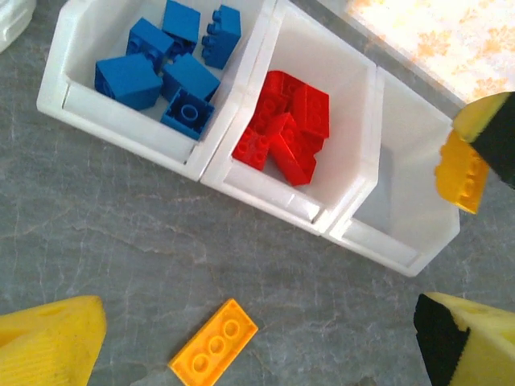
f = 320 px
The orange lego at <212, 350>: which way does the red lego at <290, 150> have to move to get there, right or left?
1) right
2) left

2)

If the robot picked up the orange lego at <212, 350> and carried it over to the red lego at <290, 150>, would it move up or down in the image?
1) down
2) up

2)

